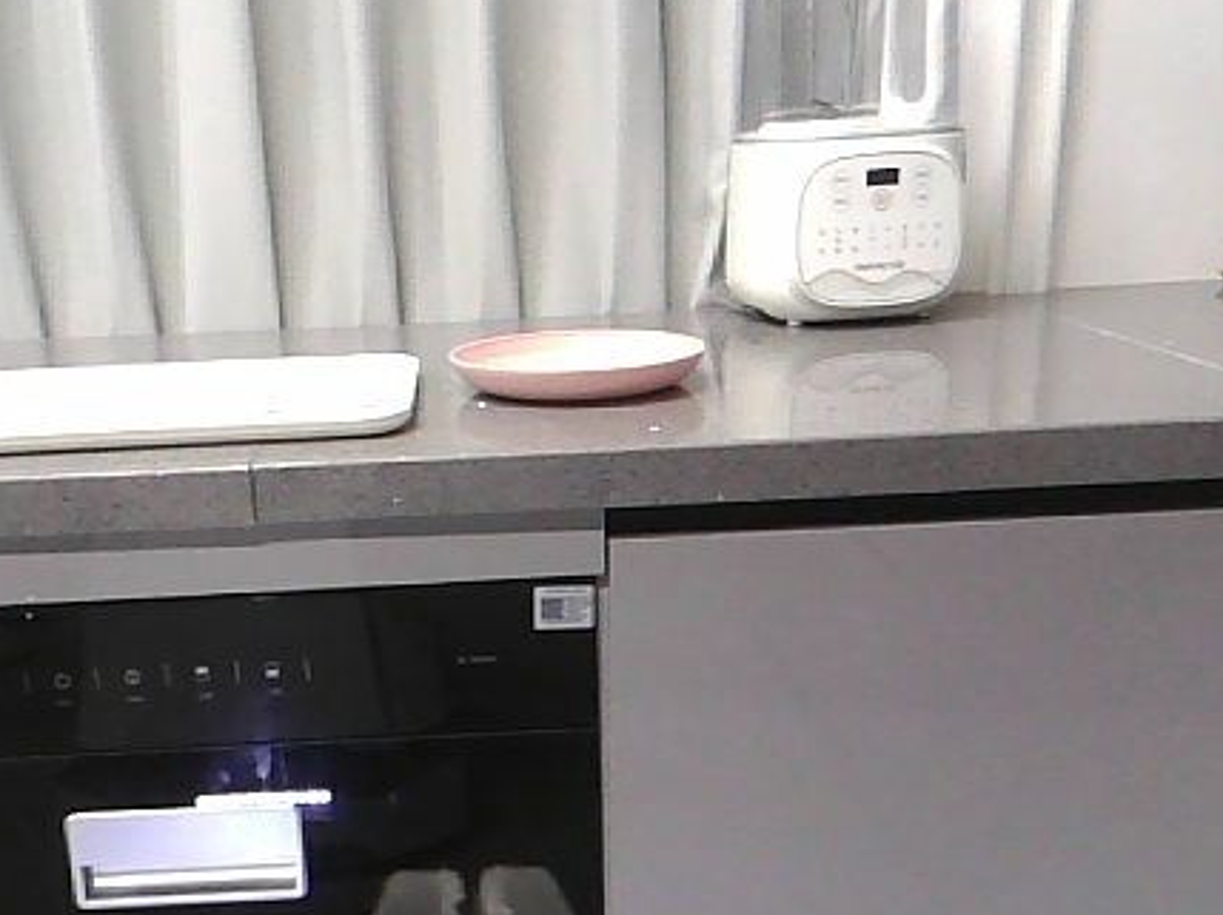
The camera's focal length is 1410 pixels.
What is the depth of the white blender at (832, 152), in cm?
125.5
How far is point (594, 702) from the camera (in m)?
0.978
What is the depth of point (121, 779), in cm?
99.2
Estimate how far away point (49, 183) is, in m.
1.478
